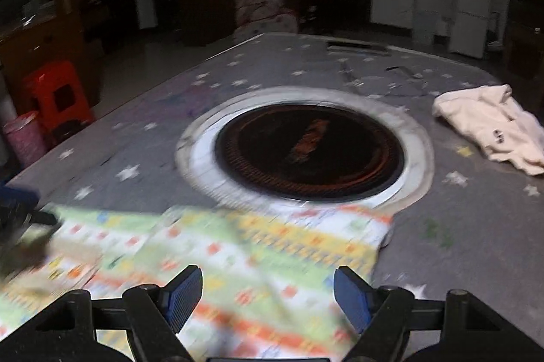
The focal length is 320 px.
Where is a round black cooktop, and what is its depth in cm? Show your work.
Pixel: (292, 151)
Opposite edges: (215, 144), (404, 161)
Size in pixels = √((404 - 215)² + (161 - 144)²) = 190 px
True size ≈ 22.8 cm
Depth = focal length · true size / size in pixels = 320 · 22.8 / 190 = 38.4 cm
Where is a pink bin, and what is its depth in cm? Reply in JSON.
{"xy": [24, 131], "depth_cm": 133.9}
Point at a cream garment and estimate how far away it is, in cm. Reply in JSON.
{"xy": [485, 114], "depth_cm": 36.4}
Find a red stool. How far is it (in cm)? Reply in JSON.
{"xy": [54, 87], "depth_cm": 152.9}
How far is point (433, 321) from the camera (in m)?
0.08
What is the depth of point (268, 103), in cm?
47.4
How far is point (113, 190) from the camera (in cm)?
31.7
